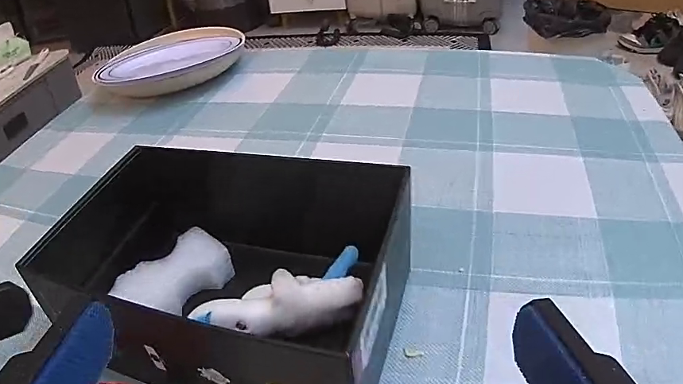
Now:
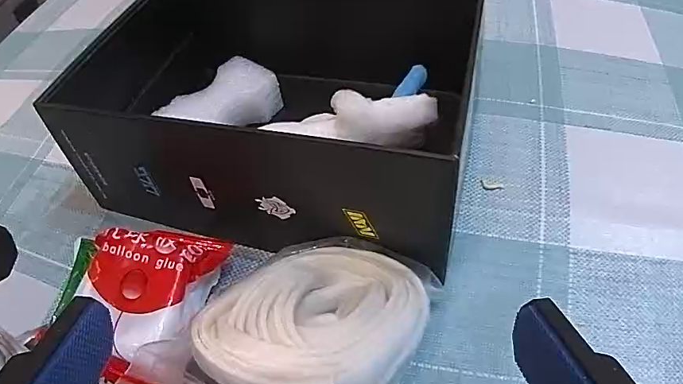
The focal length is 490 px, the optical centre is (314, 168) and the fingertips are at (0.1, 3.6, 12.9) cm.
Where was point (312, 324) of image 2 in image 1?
out of view
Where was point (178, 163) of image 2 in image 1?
[135, 334]
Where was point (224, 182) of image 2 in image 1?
[172, 353]
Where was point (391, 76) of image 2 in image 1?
[331, 250]
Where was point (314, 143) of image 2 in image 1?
[242, 338]
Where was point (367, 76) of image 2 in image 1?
[311, 248]
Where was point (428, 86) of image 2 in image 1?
[357, 266]
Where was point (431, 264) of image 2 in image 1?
out of view
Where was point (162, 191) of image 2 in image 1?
[122, 352]
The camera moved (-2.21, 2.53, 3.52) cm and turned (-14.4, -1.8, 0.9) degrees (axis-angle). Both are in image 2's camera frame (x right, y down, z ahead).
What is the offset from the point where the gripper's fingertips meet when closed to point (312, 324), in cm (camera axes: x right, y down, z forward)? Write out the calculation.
In image 1: out of view, so can't triangulate
Estimated depth ≈ 13.3 cm
Right of the camera ≈ -0.1 cm
Down from the camera ≈ 4.4 cm
From the fingertips = (right, down, depth) − fingertips = (-0.1, 4.4, 13.3) − (0.1, 3.6, 12.9) = (-0.2, 0.8, 0.4) cm
If I closed now, would that point be between the fingertips? yes
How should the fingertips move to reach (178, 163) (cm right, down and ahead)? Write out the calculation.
In image 1: (135, 334)
Lens distortion: too large to triangulate
Estimated depth ≈ 18.2 cm
Right of the camera = (x − centre x) × depth ÷ focal length = (178 − 314) × 18.2 ÷ 490 = -5.1 cm
Down from the camera = (y − centre y) × depth ÷ focal length = (163 − 168) × 18.2 ÷ 490 = -0.2 cm
From the fingertips = (right, down, depth) − fingertips = (-5.1, -0.2, 18.2) − (0.1, 3.6, 12.9) = (-5.2, -3.8, 5.3) cm
If I closed now, would that point be between the fingertips? no
